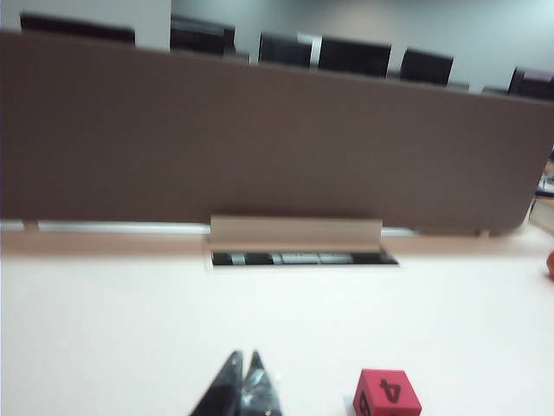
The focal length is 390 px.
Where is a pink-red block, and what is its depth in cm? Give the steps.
Location: (385, 393)
Endpoints: (356, 392), (414, 392)
Size in the image = 414 - 356 = 58 px
True size ≈ 6.1 cm
Depth = focal length * true size / size in the image = 390 * 6.1 / 58 = 41.0 cm
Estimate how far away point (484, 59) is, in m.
4.903
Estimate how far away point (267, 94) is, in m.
0.699
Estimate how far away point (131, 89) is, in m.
0.649
